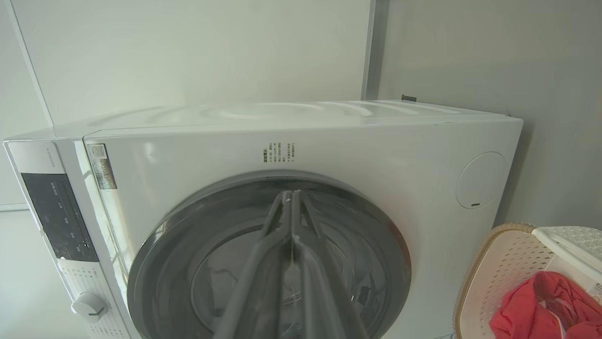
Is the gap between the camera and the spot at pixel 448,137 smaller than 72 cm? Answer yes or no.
yes
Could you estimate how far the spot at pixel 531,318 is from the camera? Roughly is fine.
~35 cm
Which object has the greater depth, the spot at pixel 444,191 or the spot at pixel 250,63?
the spot at pixel 250,63
